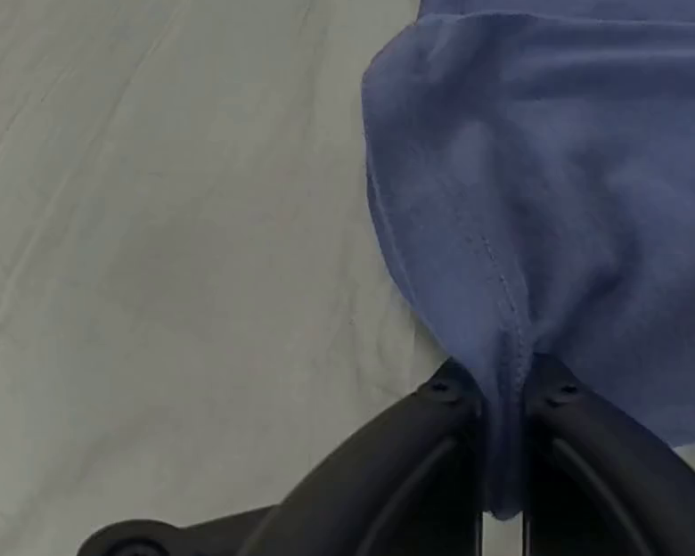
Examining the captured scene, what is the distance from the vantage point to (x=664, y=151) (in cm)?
13.7

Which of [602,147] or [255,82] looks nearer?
[602,147]

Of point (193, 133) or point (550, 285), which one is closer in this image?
point (550, 285)

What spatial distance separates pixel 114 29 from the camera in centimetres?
27.5

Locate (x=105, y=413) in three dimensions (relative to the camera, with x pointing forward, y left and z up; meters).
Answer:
(0.194, 0.099, -0.058)

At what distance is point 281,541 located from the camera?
64 millimetres

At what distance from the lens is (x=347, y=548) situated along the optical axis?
62 mm

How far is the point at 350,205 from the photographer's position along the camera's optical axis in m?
0.18

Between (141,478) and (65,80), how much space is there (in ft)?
0.75

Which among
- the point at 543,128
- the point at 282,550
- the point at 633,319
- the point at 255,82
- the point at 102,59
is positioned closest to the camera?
the point at 282,550

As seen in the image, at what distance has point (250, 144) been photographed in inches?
8.19

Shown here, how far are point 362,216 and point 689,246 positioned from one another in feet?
0.36

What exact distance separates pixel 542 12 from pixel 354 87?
8.5 centimetres

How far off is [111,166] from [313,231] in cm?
11.9

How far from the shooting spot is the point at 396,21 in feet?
0.67

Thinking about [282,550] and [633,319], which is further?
[633,319]

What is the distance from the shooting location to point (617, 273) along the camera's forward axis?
0.13m

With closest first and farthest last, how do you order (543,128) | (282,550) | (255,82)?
(282,550), (543,128), (255,82)

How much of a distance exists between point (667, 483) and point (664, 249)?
0.09m

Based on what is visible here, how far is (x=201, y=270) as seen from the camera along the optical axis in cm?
19.8

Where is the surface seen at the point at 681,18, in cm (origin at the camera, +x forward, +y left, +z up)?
(15.1, -13.1, 10.1)

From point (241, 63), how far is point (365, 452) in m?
0.20

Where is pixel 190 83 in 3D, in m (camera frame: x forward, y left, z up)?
(0.234, 0.081, 0.089)
